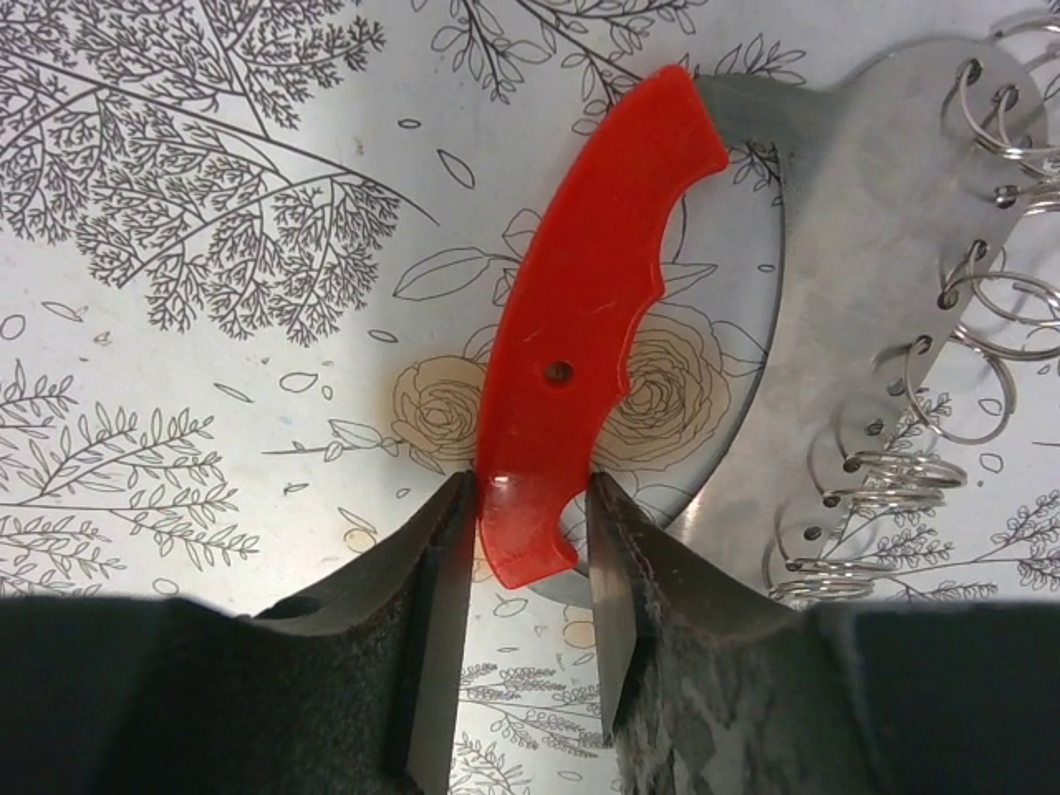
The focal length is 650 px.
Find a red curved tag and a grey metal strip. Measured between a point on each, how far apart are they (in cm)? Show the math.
Red curved tag: pixel (580, 315), depth ≈ 12.7 cm
Grey metal strip: pixel (863, 249), depth ≈ 12.6 cm
Offset across the image ≈ 5.7 cm
Depth offset = 12.7 - 12.6 = 0.1 cm
Total distance = sqrt(offset across the image^2 + depth offset^2) = sqrt(5.7^2 + 0.1^2) = 5.7 cm
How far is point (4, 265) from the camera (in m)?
0.129
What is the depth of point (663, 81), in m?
0.109
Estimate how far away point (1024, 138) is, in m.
0.117
